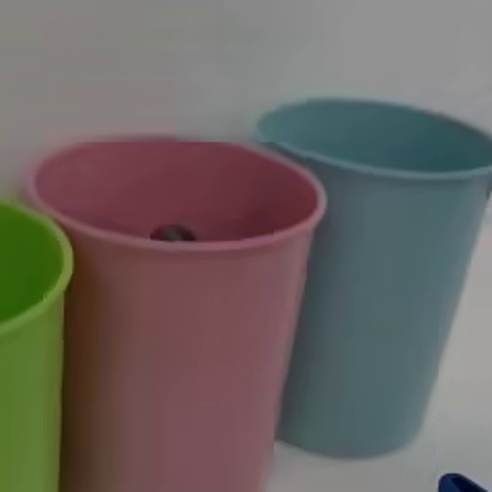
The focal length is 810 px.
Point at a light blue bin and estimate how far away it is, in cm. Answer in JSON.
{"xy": [394, 248], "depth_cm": 50.8}
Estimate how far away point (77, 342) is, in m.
0.431
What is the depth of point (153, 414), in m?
0.438
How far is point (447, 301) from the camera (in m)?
0.554
